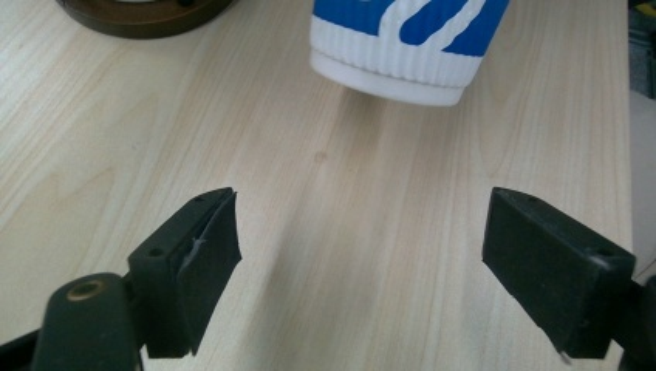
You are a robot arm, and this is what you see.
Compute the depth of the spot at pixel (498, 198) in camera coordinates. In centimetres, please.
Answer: 8.8cm.
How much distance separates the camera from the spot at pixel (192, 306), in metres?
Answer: 0.069m.
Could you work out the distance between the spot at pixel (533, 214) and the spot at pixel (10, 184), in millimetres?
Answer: 195mm.
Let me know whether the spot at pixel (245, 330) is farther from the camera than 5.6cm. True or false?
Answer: True.
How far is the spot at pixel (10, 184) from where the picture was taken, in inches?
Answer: 5.6in.
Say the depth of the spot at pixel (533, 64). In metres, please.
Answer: 0.187m.
